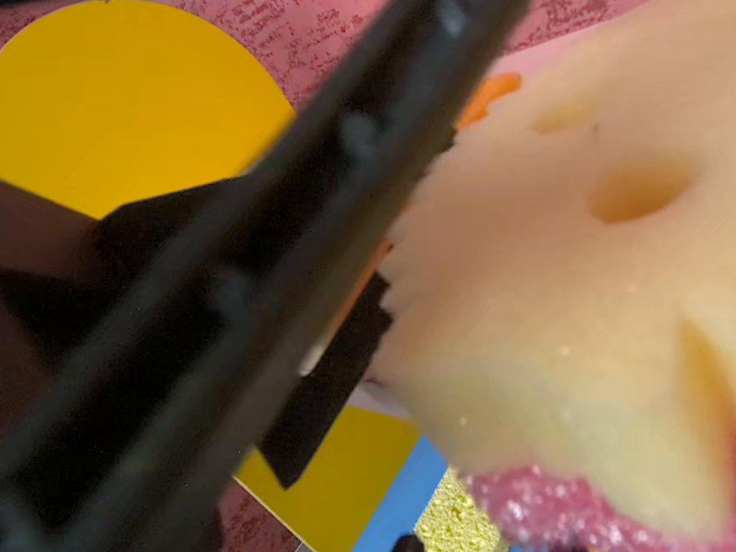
The surface at (13, 58) sits 35.0 cm from the camera.
The straight-line distance between the surface at (475, 549) and the surface at (277, 23) is 43.6 cm.
Of the surface at (277, 23) and the surface at (202, 138), the shallower in depth is the surface at (202, 138).
Given the surface at (583, 523) and the surface at (202, 49), the farther one from the lens is the surface at (202, 49).
Seen from the camera, the surface at (191, 150) lies at a depth of 40.5 cm.
Seen from the camera, the surface at (475, 549) lies at a depth of 38.8 cm.
